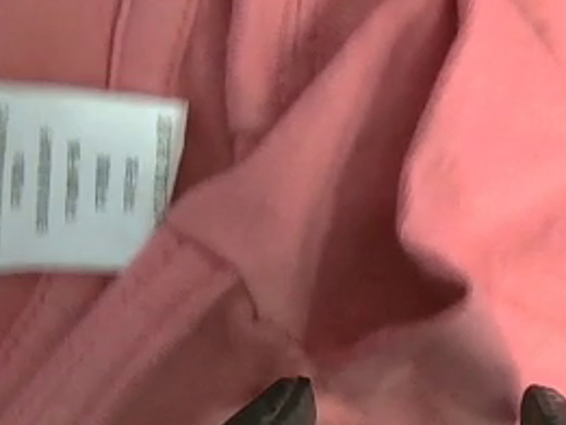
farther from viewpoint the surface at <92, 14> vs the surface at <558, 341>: The surface at <558, 341>.
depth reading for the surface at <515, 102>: 5.7 inches.
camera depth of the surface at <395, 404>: 5.9 inches.
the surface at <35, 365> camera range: 5.2 inches.
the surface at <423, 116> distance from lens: 5.4 inches.
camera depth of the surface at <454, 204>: 5.6 inches.
